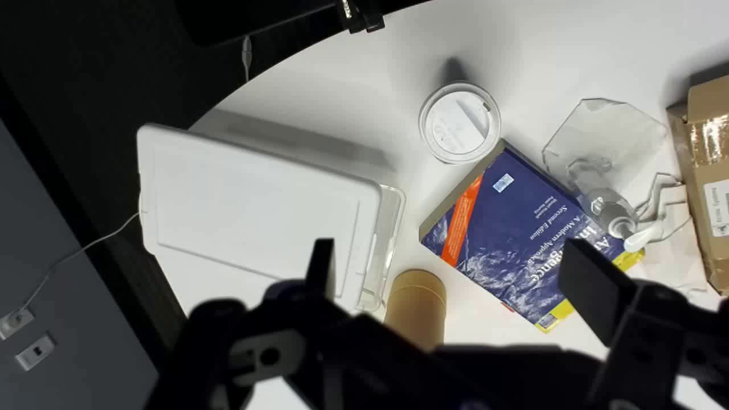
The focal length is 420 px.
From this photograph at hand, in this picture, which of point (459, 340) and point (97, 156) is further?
point (97, 156)

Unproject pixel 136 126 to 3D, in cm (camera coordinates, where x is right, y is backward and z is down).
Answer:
(-87.6, -158.9, -30.4)

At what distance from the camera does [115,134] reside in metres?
1.623

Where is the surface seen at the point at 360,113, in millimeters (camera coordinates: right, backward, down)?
(-10, -596, -132)

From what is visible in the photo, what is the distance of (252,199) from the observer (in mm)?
551

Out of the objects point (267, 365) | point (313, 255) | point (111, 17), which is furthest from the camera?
point (111, 17)

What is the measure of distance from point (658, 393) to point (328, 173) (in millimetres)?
454

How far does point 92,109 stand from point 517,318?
1.679m

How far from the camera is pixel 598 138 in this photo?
544mm

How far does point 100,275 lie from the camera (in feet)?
5.811

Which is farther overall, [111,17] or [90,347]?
[90,347]

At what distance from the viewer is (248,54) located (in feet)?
4.559

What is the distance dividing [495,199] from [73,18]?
5.391 ft

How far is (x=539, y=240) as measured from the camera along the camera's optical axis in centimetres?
57.1

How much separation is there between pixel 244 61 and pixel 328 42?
94.0 cm

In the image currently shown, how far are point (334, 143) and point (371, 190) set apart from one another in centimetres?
14.7

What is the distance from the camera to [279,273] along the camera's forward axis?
1.932 feet

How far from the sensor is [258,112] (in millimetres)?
626

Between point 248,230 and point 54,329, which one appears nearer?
point 248,230

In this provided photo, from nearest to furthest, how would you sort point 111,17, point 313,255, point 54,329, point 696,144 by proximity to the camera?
point 313,255 → point 696,144 → point 111,17 → point 54,329

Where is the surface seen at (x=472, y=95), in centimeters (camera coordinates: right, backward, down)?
(11.0, -43.7, -11.6)

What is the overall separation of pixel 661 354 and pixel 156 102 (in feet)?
5.650

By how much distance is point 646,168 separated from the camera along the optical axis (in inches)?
21.65
